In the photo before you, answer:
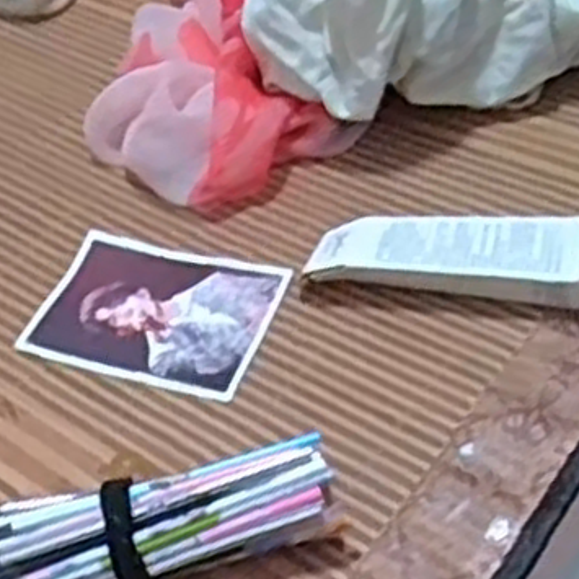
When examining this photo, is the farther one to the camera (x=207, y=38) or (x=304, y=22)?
(x=207, y=38)

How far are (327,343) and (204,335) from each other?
55 mm

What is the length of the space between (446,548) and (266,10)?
0.274 metres

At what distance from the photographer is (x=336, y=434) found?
0.466m

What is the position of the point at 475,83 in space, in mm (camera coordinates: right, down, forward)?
(94, -103, 572)

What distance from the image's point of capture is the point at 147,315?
526mm

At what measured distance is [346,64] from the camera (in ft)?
1.789

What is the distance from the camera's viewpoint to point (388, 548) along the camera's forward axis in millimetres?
426

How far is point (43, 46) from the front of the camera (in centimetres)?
69.4

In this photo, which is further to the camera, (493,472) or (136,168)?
(136,168)

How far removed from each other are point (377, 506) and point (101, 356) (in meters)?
0.145

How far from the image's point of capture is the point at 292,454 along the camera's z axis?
421mm

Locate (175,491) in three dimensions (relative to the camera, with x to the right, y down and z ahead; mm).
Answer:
(-40, 72, 417)

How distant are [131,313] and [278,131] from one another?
11.7 cm

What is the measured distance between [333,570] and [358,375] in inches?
3.44

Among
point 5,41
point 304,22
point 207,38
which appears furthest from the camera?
point 5,41

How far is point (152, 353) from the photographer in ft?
1.668

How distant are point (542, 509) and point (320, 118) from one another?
0.232 meters

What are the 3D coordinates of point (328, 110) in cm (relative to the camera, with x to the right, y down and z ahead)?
(1.9, -8.8, 56.2)

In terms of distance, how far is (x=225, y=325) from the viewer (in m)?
0.512

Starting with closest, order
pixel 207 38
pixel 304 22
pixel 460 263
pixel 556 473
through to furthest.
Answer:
1. pixel 556 473
2. pixel 460 263
3. pixel 304 22
4. pixel 207 38

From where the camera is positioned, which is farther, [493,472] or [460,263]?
[460,263]

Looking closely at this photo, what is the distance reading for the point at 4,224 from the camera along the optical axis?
1.923 feet
